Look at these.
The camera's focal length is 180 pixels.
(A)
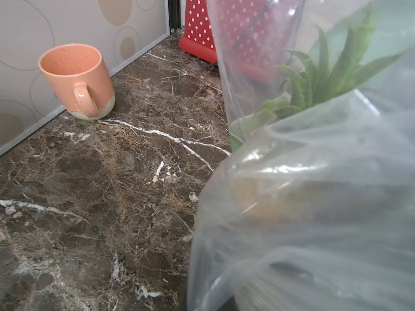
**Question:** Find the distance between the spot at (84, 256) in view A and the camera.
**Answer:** ~0.229 m

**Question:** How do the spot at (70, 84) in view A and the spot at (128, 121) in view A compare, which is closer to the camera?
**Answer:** the spot at (70, 84) in view A

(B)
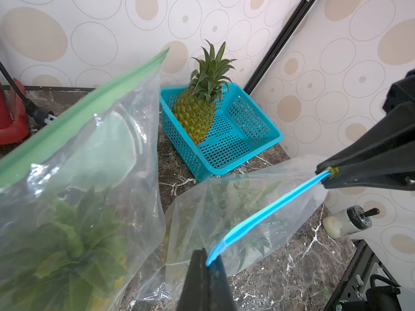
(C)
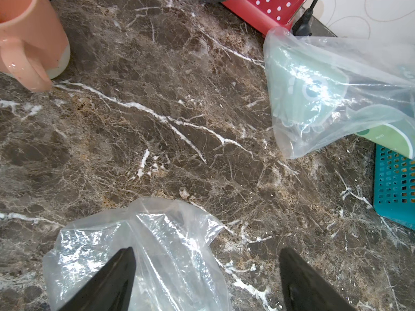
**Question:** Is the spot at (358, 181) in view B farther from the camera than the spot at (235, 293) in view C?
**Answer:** no

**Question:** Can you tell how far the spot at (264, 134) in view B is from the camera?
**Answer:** ~0.635 m

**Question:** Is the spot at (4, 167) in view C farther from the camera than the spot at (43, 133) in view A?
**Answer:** no

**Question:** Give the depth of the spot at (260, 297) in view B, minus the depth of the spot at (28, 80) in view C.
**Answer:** 0.213 m

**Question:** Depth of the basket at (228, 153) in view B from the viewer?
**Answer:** ~0.594 m

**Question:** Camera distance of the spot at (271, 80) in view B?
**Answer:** ~0.830 m

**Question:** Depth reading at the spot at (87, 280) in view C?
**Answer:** ~0.209 m

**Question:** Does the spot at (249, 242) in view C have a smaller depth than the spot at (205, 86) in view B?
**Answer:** yes

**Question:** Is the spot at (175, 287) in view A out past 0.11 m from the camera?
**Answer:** yes

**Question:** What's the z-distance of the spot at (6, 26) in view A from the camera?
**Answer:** ~0.282 m

